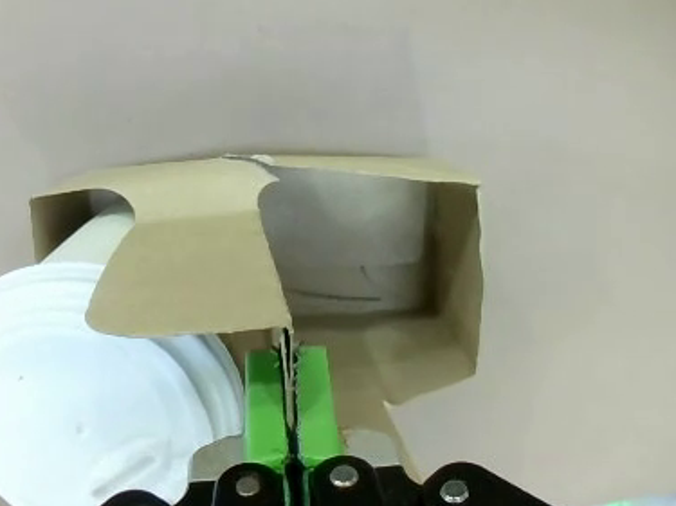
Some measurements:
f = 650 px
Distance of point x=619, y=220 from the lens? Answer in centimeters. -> 36.1
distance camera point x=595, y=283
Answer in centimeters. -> 36.7
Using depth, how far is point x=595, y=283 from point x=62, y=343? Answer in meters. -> 0.303
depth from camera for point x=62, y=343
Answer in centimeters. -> 16.8
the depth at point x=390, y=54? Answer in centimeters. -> 32.8
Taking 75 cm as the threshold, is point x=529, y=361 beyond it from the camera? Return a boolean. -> false
